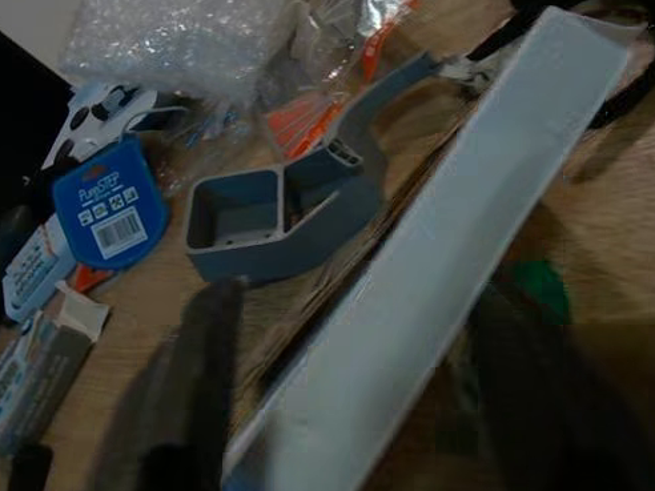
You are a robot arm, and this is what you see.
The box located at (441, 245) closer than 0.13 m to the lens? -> yep
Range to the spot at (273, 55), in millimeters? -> approx. 323 mm
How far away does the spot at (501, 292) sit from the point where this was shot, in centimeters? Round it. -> approx. 9 cm
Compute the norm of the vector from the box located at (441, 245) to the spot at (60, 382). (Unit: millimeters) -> approx. 324 mm
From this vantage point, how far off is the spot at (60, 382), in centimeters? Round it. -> approx. 34 cm
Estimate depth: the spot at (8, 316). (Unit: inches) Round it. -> approx. 17 in
